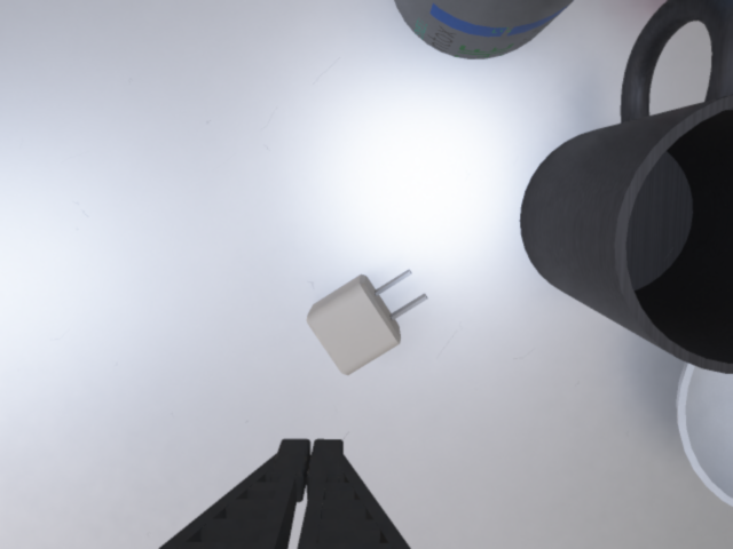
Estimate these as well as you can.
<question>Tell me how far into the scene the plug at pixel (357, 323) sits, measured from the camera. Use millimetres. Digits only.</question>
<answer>211</answer>
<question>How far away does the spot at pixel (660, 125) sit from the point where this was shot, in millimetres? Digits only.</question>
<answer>143</answer>
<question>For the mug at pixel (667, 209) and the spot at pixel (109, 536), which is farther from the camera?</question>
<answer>spot at pixel (109, 536)</answer>
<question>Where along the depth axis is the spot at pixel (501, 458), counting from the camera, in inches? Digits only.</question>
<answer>9.8</answer>
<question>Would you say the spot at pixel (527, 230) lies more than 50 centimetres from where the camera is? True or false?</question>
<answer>False</answer>
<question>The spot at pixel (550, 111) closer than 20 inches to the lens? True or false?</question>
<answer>True</answer>
